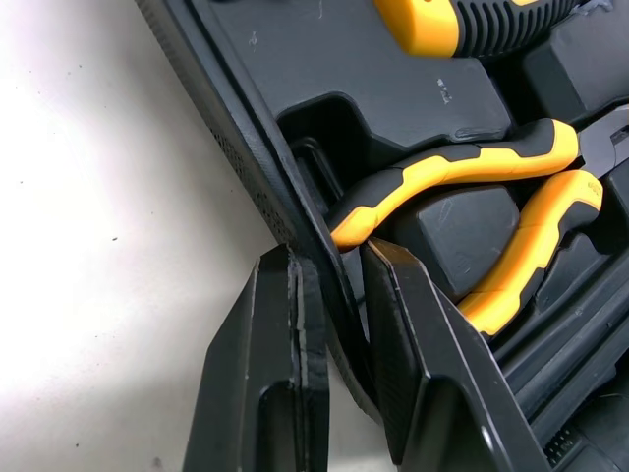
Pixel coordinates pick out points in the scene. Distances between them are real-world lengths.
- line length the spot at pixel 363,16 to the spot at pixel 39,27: 9.7 centimetres
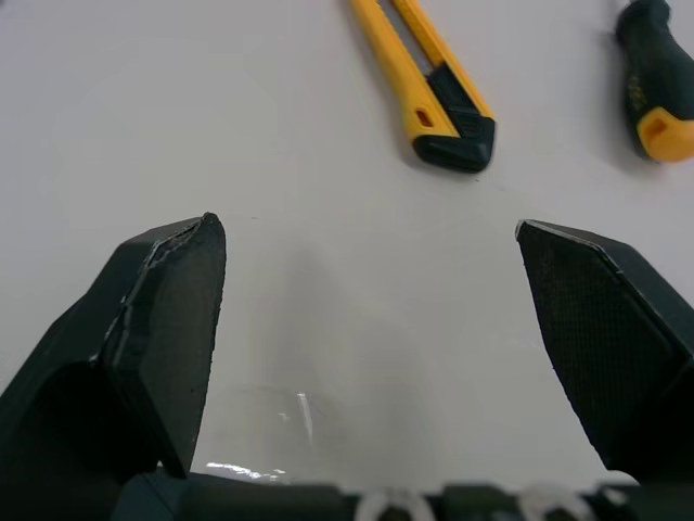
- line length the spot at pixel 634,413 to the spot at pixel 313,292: 10.4 centimetres
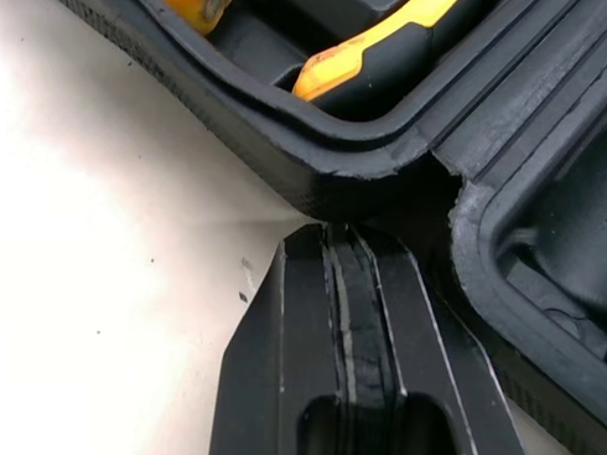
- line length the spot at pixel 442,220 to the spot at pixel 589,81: 4.0 centimetres
